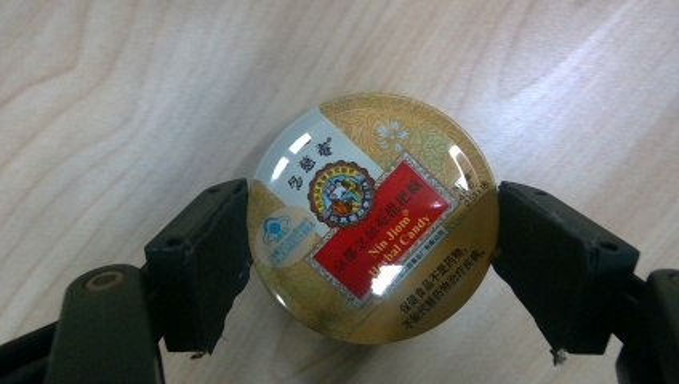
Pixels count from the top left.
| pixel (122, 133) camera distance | 0.12 meters |
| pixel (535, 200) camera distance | 0.08 meters |
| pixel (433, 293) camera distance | 0.09 meters |
